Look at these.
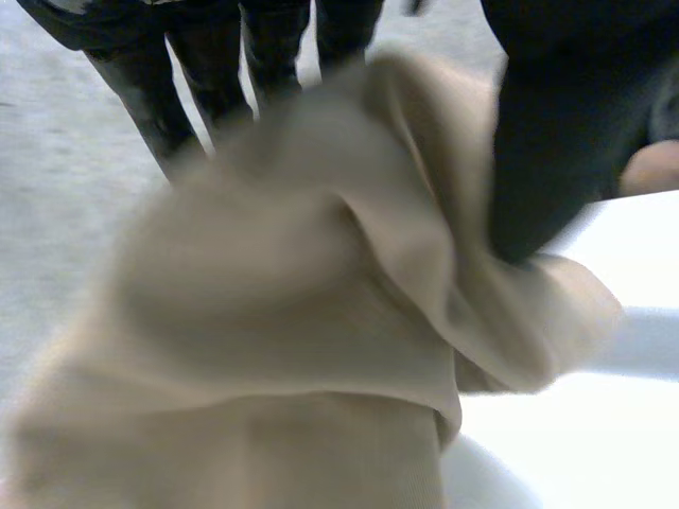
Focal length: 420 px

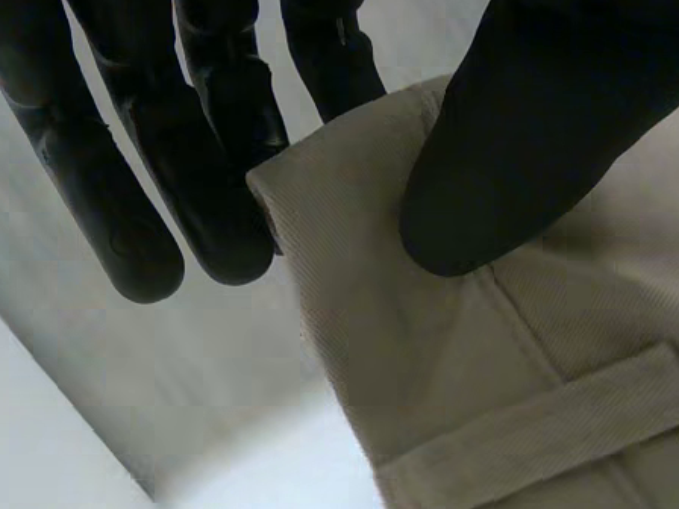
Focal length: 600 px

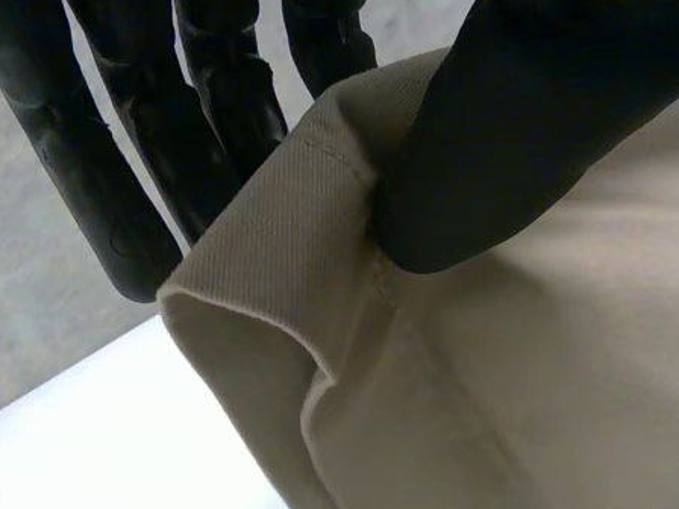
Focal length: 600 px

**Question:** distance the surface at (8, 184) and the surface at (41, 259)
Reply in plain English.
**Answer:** roughly 8.5 cm

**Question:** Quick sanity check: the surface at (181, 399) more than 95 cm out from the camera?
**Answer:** no

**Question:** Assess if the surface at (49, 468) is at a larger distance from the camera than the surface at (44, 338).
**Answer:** no

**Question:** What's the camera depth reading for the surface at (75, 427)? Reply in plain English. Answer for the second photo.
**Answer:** Around 61.5 cm.

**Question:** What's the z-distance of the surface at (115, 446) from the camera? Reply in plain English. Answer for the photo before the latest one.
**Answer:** Roughly 66.1 cm from the viewpoint.

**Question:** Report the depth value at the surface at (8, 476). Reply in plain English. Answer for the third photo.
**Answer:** Around 50.9 cm.

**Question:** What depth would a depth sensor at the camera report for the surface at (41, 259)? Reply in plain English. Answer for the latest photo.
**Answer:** I'd say 61.9 cm.

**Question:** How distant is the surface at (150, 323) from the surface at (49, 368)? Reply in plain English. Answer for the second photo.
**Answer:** Just about 12.6 cm.

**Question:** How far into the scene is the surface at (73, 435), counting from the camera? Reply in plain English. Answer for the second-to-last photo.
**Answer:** About 60.5 cm from the camera.

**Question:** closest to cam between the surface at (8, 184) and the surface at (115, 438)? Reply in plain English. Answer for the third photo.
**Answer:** The surface at (115, 438) is closer to the camera.

